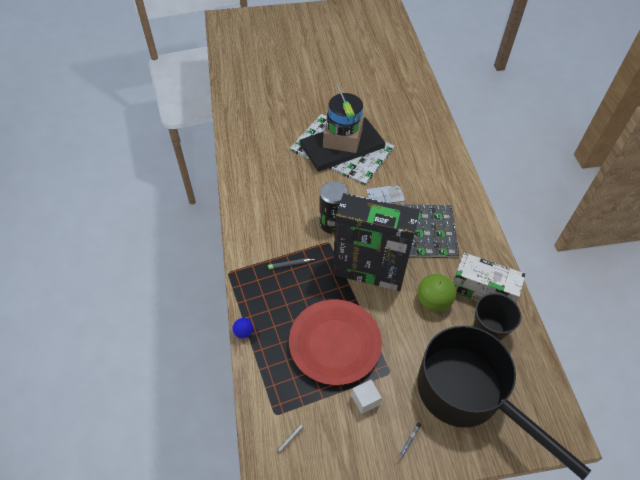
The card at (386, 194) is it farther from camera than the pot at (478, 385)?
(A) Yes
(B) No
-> A
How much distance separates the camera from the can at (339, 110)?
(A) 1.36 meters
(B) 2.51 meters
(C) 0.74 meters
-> A
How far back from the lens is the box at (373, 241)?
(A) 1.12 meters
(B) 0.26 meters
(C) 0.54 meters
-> A
